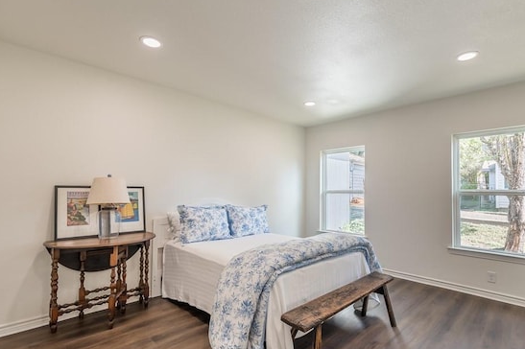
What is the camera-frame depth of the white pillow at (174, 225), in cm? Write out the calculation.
Opposite edges: (172, 211), (177, 238)
Real size across the line of sight ~ 30.9 cm
Size in pixels = sqrt((177 - 172)**2 + (238 - 211)**2) = 27 px
Focal length ~ 270 px
Distance = focal length * real size / size in pixels = 270 * 30.9 / 27 = 309.0 cm
